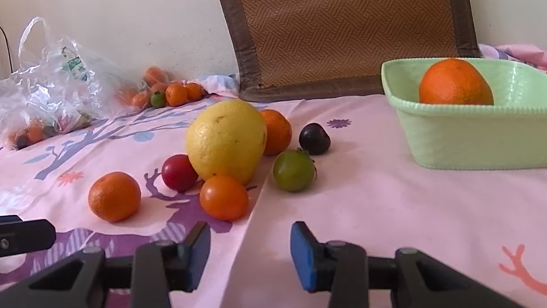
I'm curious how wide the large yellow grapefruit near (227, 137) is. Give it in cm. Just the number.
5.6
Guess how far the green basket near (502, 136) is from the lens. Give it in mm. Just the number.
174
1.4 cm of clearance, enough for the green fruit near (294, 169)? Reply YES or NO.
NO
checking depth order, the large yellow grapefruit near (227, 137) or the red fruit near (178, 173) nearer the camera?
large yellow grapefruit
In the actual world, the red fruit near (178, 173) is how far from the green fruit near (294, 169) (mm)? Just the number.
90
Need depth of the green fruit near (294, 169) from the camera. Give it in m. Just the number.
0.218
